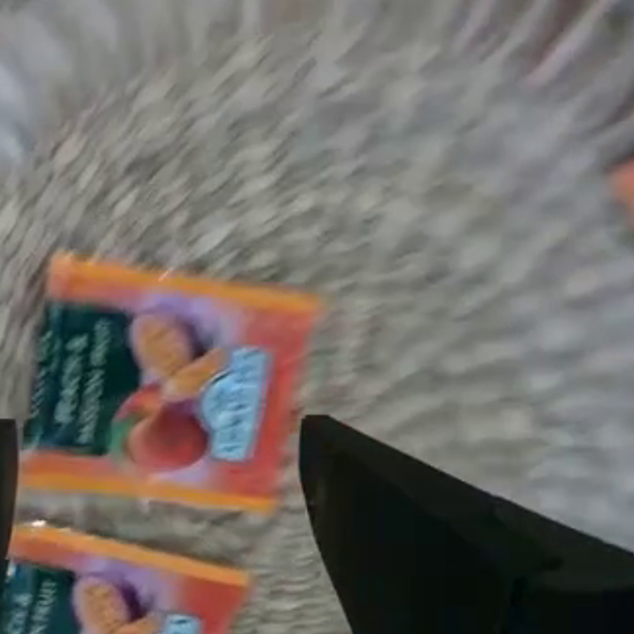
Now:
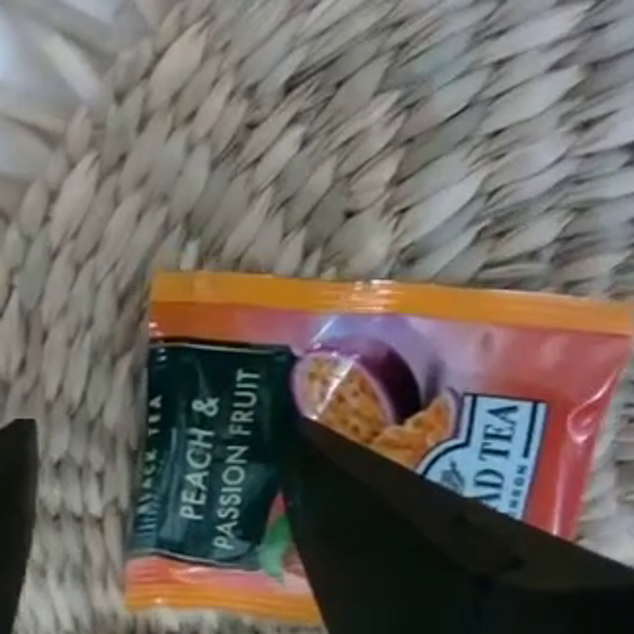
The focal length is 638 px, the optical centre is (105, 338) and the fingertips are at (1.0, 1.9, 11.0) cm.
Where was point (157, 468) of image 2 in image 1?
[45, 386]
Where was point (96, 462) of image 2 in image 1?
[9, 387]
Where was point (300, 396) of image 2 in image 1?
[134, 341]
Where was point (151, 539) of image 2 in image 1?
[41, 434]
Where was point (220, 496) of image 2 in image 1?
[85, 405]
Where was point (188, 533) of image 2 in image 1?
[65, 429]
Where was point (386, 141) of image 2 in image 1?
[181, 201]
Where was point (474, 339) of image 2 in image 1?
[233, 312]
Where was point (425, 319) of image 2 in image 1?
[205, 300]
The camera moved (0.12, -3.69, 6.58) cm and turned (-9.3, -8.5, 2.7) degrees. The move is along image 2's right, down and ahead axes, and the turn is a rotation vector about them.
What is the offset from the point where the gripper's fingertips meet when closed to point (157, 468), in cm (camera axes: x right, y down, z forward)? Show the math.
Match in image 1: (45, 386)
Lens distortion: small
With the camera's turn undone = (45, 386) rotated by (9.3, 8.5, -2.7) degrees = (140, 283)
Parallax in y = 283 - 468 = -185 px
Pixels from centre = 283 - 338 = -55 px
Depth = (focal length × move down - pixels from centre × move ahead) / parallax = (638 × (-3.69) - (-55) × 6.58) / (-185) = (-2354.22 - (-361.9)) / (-185) = -1992.32 / (-185) = 10.8 cm
Right of the camera = (x - centre x) × depth / focal length = (157 - 105) × 10.8 / 638 = 0.9 cm
Down from the camera = (y - centre y) × depth / focal length = (468 - 338) × 10.8 / 638 = 2.2 cm
From the fingertips = (right, down, depth) - fingertips = (0.9, 2.2, 10.8) - (1.0, 1.9, 11.0) = (-0.1, 0.3, -0.2) cm
Between the fingers? yes
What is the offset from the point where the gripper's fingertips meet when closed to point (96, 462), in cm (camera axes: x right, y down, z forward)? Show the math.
Match in image 1: (9, 387)
Lens distortion: small
With the camera's turn undone = (9, 387) rotated by (9.3, 8.5, -2.7) degrees = (104, 285)
Parallax in y = 285 - 462 = -177 px
Pixels from centre = 285 - 338 = -53 px
Depth = (focal length × move down - pixels from centre × move ahead) / parallax = (638 × (-3.69) - (-53) × 6.58) / (-177) = (-2354.22 - (-348.74)) / (-177) = -2005.48 / (-177) = 11.3 cm
Right of the camera = (x - centre x) × depth / focal length = (96 - 105) × 11.3 / 638 = -0.2 cm
Down from the camera = (y - centre y) × depth / focal length = (462 - 338) × 11.3 / 638 = 2.2 cm
From the fingertips = (right, down, depth) - fingertips = (-0.2, 2.2, 11.3) - (1.0, 1.9, 11.0) = (-1.2, 0.3, 0.3) cm
Between the fingers? yes
